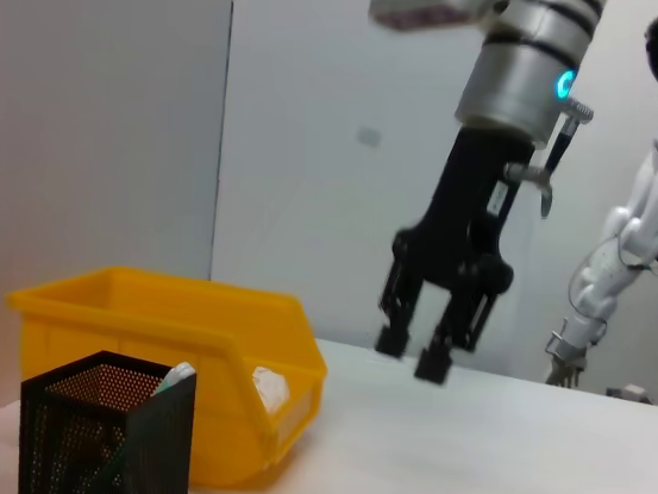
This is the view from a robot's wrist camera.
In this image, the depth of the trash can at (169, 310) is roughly 0.642 m.
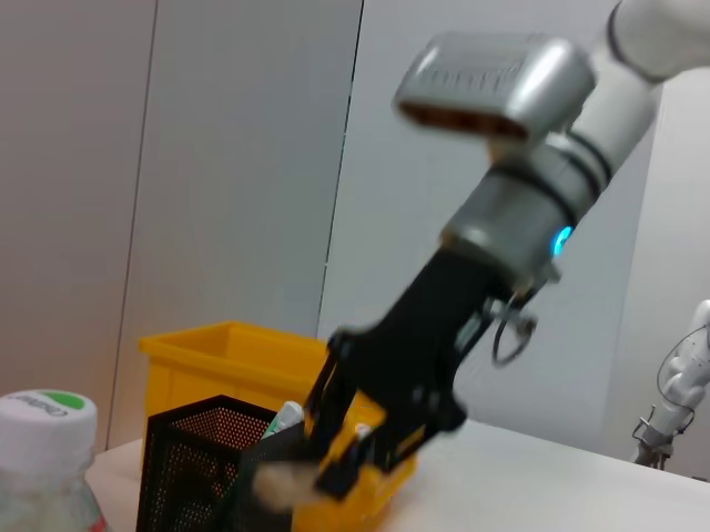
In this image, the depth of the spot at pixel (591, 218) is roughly 0.855 m.
